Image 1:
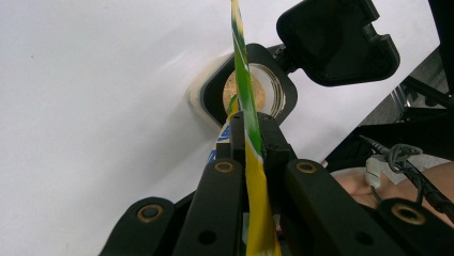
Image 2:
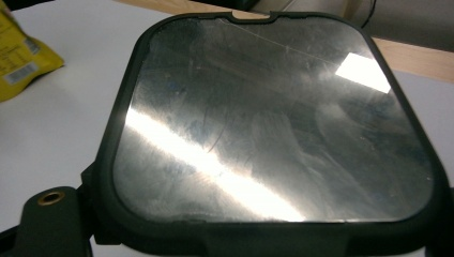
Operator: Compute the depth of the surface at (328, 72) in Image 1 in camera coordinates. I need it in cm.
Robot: about 18.5 cm
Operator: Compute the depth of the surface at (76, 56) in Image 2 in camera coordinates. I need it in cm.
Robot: about 31.5 cm
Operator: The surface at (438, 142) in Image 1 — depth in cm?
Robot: about 40.3 cm
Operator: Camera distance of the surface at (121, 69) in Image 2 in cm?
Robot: about 28.6 cm
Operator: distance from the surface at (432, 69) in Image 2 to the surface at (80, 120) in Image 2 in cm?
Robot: about 38.7 cm
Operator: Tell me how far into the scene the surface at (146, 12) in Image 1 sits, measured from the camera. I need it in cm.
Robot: about 23.4 cm
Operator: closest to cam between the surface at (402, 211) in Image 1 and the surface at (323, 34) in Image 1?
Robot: the surface at (402, 211) in Image 1
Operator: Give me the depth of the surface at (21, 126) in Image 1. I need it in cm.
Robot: about 21.2 cm
